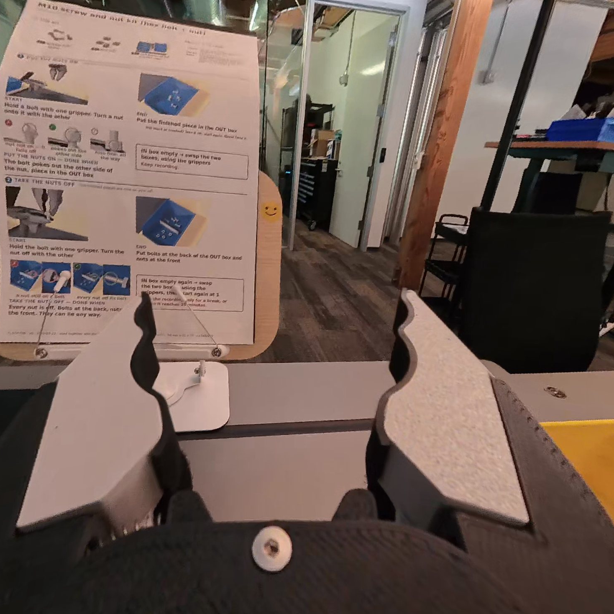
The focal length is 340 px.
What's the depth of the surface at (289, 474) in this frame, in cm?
Its depth is about 41.5 cm.

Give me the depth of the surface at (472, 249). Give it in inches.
33.2 in, roughly.

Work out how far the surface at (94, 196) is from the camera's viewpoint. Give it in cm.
Its depth is about 35.8 cm.

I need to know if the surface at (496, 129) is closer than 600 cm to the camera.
Yes.

